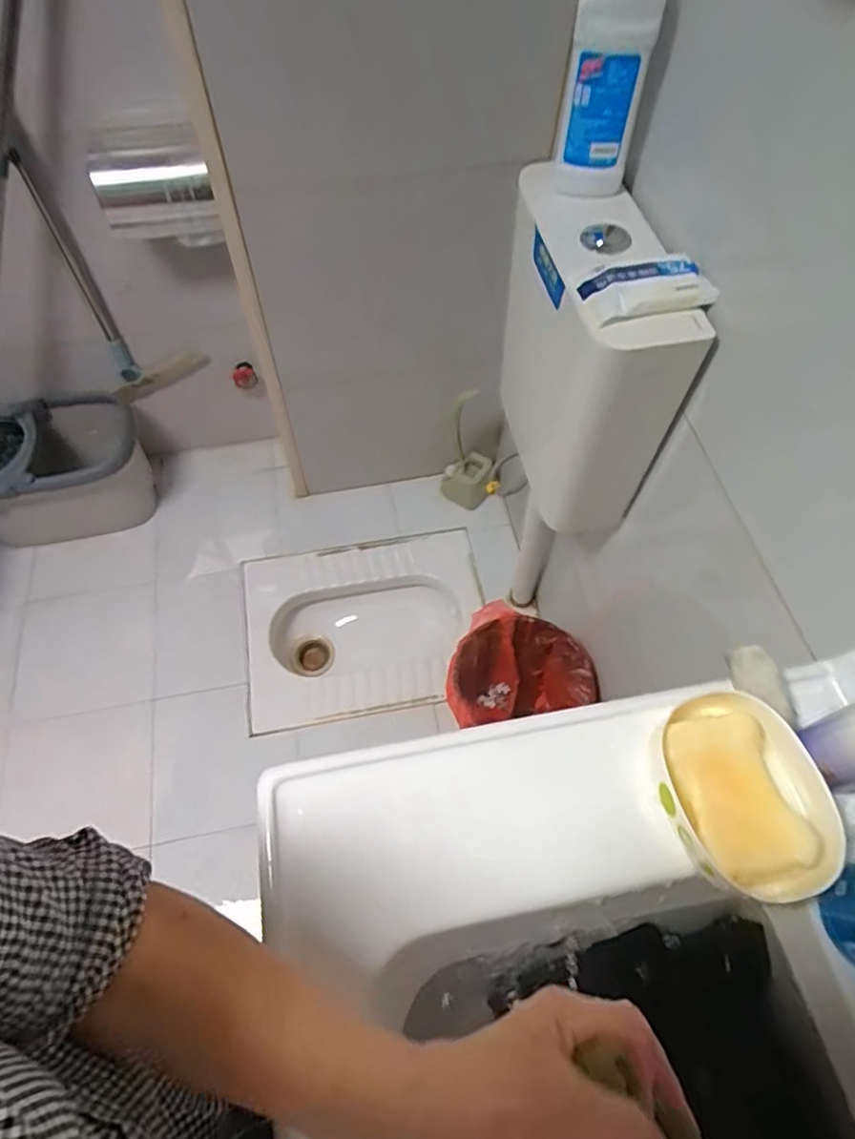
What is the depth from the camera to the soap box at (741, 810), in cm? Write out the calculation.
Opposite edges: (749, 694), (749, 898)
True size parallel to the image plane ≈ 14.5 cm
Size in pixels = 898 − 694 = 204 px
Focal length ≈ 610 px
Depth = focal length × true size / size in pixels = 610 × 14.5 / 204 = 43.4 cm
